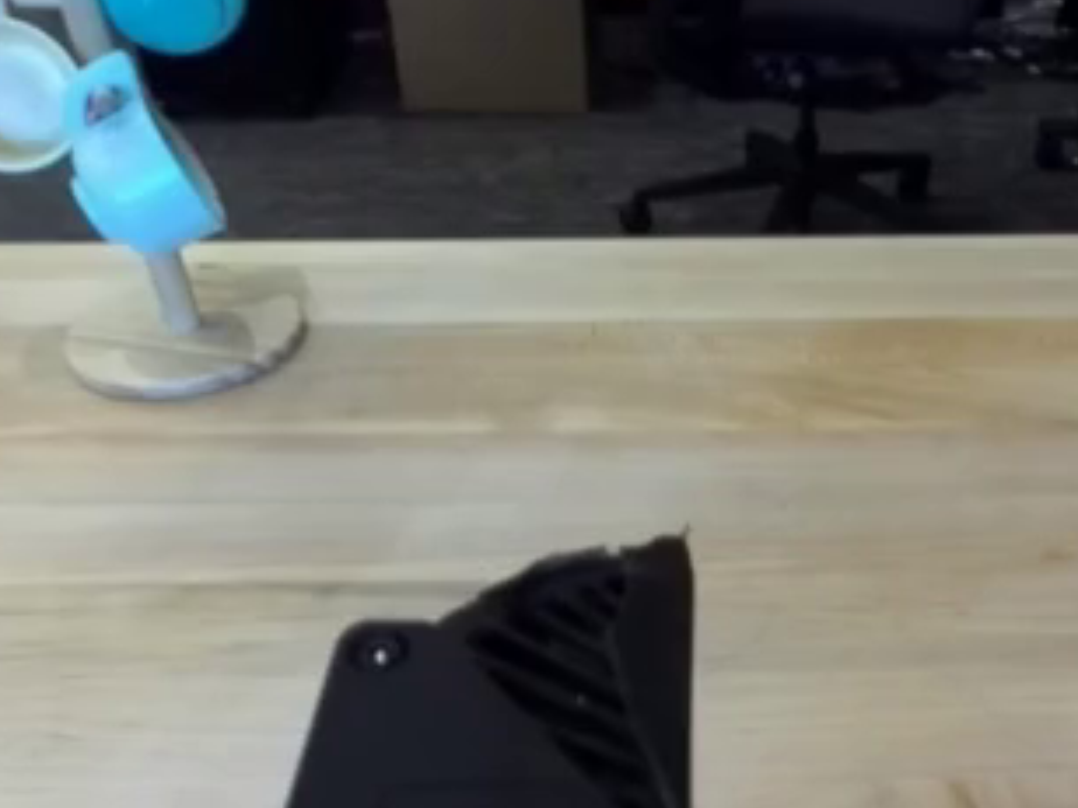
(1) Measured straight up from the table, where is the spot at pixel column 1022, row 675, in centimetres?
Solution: 0.0cm.
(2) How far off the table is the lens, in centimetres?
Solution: 29.2cm.
